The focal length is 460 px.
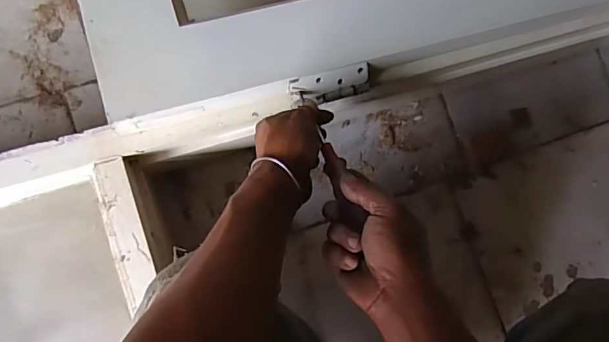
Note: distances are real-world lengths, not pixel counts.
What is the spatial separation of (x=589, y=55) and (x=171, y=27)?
26.81 inches

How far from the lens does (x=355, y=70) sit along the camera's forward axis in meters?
0.552

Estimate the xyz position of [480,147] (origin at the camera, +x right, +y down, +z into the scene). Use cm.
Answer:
(28.1, -3.7, 73.1)

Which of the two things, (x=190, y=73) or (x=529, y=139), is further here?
(x=529, y=139)

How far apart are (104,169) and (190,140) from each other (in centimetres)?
10.1

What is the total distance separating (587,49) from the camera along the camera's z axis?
778mm

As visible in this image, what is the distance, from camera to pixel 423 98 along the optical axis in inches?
28.78

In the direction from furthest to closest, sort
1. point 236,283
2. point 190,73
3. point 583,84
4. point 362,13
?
point 583,84 > point 362,13 > point 190,73 > point 236,283

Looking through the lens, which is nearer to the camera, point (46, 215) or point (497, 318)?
point (46, 215)

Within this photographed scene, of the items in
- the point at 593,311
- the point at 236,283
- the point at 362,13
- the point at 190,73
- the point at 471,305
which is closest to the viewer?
the point at 236,283

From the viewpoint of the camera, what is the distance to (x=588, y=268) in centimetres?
71.1

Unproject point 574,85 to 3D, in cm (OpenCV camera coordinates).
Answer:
(44.7, -14.1, 76.3)

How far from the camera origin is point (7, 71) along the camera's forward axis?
0.644 m

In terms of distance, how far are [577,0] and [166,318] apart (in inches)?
25.87

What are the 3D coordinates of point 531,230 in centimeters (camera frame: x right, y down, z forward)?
(35.8, 9.4, 72.0)

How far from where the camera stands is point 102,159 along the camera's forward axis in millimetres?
524

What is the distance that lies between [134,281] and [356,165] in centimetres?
35.3

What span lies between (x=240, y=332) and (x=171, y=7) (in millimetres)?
376

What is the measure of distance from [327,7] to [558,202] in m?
0.477

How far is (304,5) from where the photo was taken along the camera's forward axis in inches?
22.45

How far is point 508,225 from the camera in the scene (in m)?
0.724

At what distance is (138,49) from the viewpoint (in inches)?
20.41

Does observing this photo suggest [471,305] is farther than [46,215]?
Yes
